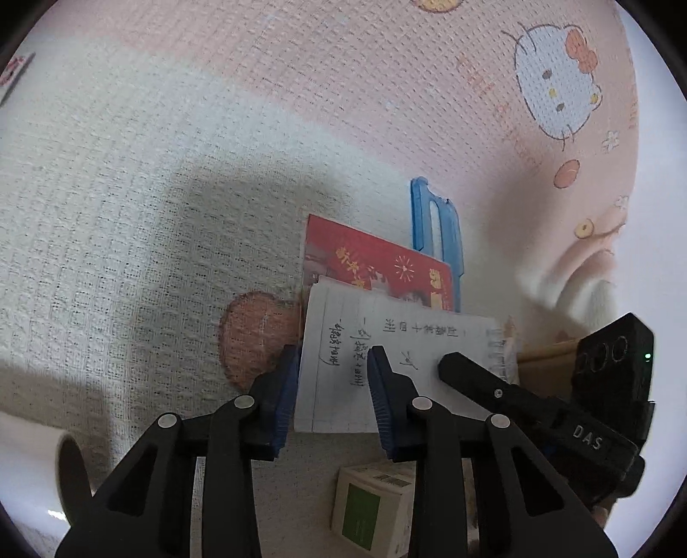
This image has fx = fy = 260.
[request] I want to know how far the spiral notebook seen at <413, 343> is from the point at <299, 258>.
[reply] Approx. 0.083 m
[request] which is nearer, the cloth seen at <150, 193> or the red card seen at <378, 262>
[reply] The cloth
[request] How far does the camera sit from the blue plastic clip seen at <438, 232>?
[reply] Approx. 0.237 m
[request] i need the depth for the point at <299, 258>
[reply] Approx. 0.134 m
[request] How far does the camera sit from the spiral notebook seen at <413, 343>?
[reply] Approx. 0.153 m
[request] Does the gap between the lens and the point at <370, 174> exceed 0.4 m? (yes/no)
[reply] No
[request] In this image, which is closer: the point at <123, 219> or the point at <347, 127>?
[reply] The point at <123, 219>
[request] Determine whether the small white box seen at <369, 511> is positioned farther from the camera than the point at <123, 341>. (yes/no)
[reply] Yes
